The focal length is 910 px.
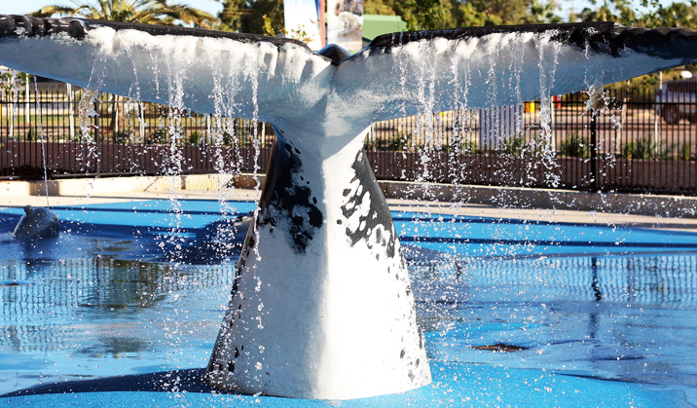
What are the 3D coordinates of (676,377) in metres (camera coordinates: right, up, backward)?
(2.33, -1.23, -6.47)

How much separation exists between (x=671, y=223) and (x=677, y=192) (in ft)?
7.86

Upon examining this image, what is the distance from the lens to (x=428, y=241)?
14.9 m

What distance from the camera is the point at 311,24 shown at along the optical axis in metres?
22.3

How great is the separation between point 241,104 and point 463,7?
73079mm

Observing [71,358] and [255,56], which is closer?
[255,56]

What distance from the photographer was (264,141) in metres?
28.4

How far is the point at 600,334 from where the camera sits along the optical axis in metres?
8.11

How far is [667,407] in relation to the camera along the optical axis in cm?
546

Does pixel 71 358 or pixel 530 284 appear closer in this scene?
pixel 71 358

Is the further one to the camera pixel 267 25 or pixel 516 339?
pixel 267 25

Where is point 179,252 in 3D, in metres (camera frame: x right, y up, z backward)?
(-2.51, -0.72, -13.47)

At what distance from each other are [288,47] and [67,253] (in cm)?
1024

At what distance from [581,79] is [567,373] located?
3261mm

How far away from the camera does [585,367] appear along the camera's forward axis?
6.77 m

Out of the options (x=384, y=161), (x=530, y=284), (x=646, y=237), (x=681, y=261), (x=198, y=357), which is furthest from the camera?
(x=384, y=161)

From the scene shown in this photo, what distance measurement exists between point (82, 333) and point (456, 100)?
16.5ft

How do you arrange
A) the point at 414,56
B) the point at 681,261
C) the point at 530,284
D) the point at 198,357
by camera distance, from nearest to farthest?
1. the point at 414,56
2. the point at 198,357
3. the point at 530,284
4. the point at 681,261

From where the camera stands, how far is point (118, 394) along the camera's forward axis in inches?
208

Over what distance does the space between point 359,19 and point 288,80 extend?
1850cm

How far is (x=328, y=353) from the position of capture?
15.6 feet

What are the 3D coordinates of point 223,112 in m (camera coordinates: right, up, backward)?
(-0.57, 0.41, -4.11)

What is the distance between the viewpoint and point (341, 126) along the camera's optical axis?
4.51m
